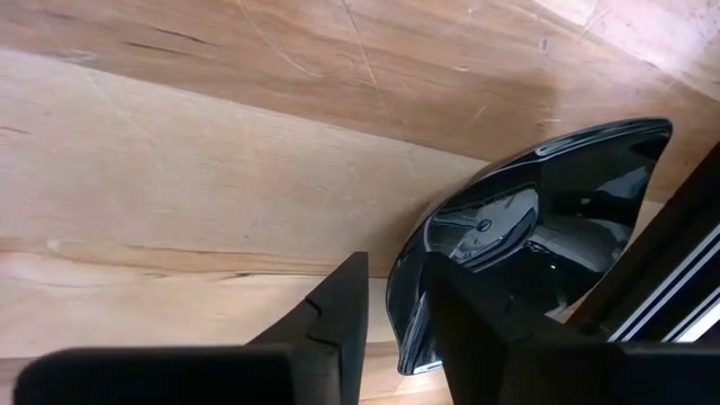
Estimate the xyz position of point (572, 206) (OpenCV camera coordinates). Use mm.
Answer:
(68, 1, 119)

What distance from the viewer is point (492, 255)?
119 millimetres

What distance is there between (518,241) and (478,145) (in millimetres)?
34

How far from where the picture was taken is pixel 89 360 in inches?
1.38

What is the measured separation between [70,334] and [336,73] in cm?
10.9

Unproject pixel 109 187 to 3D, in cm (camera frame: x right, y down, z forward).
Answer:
(-6.1, -0.4, 8.7)

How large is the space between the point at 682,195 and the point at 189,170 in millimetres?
193

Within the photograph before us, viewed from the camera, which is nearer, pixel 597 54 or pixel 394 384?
pixel 597 54

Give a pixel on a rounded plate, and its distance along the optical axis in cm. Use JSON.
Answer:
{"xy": [540, 225], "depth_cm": 11.9}

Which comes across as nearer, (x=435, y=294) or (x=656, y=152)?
(x=435, y=294)

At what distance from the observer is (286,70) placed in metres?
0.08

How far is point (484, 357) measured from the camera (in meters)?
0.07

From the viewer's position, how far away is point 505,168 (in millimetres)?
107

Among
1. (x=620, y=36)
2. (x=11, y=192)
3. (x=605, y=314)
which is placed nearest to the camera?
(x=11, y=192)

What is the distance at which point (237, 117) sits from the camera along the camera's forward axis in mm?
87

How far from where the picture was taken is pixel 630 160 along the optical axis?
11.7 cm

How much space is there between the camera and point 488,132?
113 mm

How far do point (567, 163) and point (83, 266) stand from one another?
14.0 centimetres
